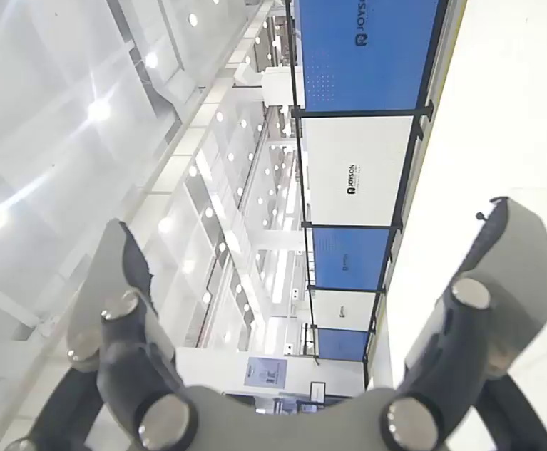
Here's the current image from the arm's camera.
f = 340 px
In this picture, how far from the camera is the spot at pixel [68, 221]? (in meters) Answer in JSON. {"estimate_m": 5.01}
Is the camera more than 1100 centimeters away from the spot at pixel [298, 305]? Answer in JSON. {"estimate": false}
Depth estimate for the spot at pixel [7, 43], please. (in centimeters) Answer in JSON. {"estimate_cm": 380}
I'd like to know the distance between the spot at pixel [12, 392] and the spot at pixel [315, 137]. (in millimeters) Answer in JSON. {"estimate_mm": 5909}
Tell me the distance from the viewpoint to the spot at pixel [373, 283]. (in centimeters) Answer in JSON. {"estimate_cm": 416}
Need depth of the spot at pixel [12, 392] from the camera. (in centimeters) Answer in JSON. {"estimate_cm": 525}
